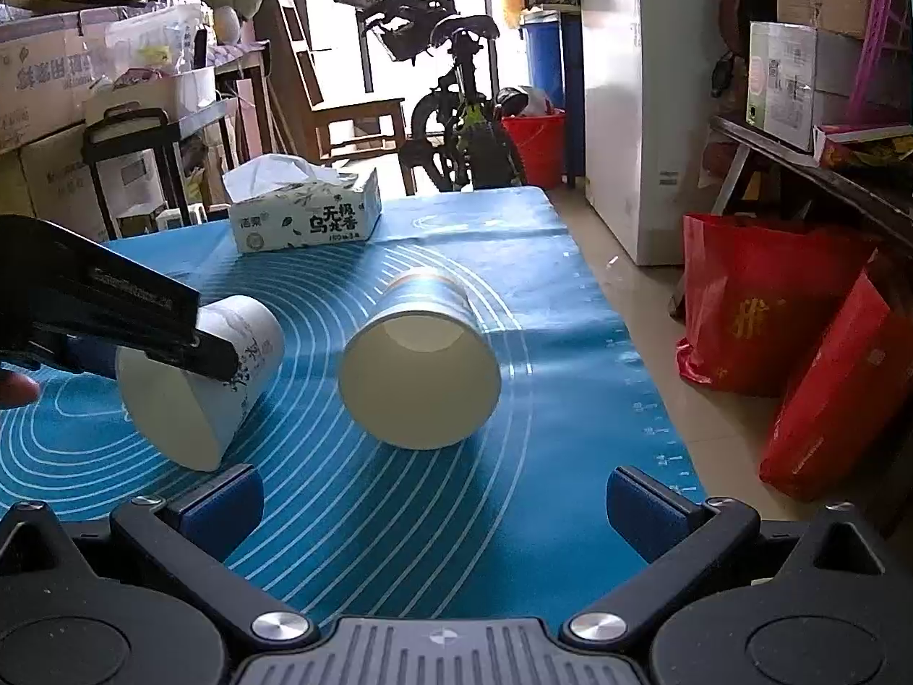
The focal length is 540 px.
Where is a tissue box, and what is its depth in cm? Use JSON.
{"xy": [290, 218], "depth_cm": 47.5}
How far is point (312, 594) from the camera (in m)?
0.186
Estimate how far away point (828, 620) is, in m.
0.048
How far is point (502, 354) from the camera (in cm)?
31.3
